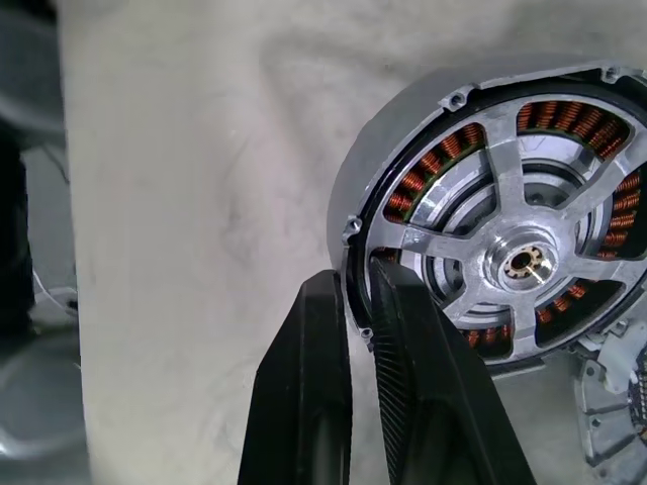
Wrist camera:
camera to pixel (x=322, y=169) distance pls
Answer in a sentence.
The z-distance from the camera to pixel (x=322, y=169) is 16.3 cm.

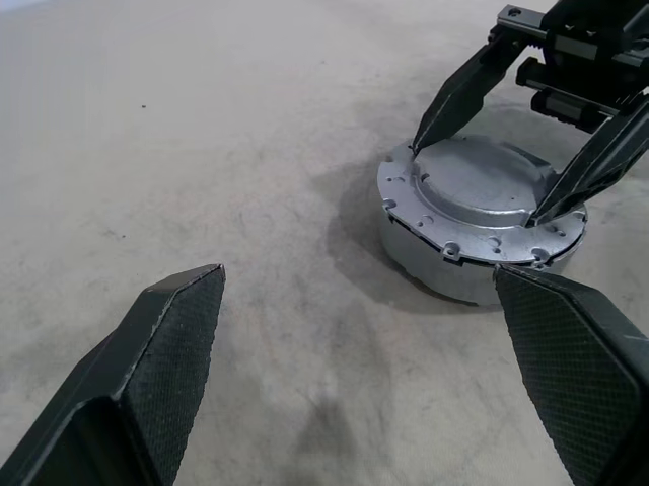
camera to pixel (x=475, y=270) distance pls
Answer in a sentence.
The z-distance from the camera to pixel (x=475, y=270) is 16.5 cm.

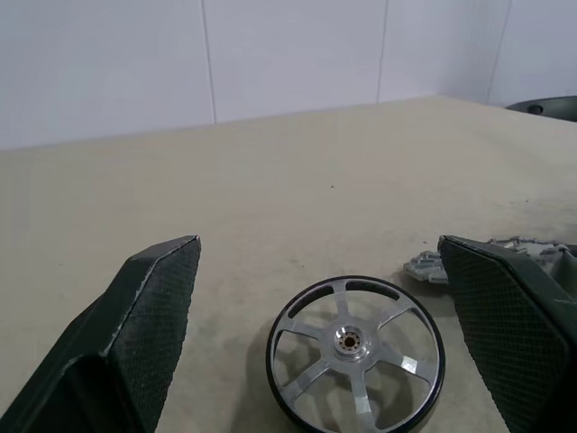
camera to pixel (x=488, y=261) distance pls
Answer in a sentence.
The z-distance from the camera to pixel (x=488, y=261) is 7.9 cm.

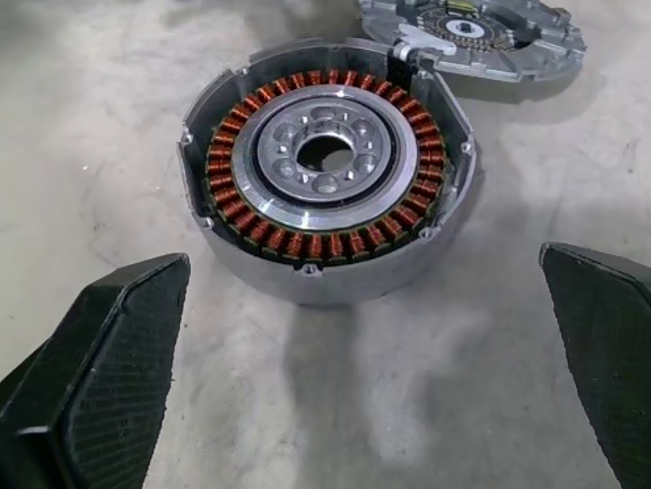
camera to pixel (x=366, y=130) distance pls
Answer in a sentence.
The z-distance from the camera to pixel (x=366, y=130) is 17.4 cm.

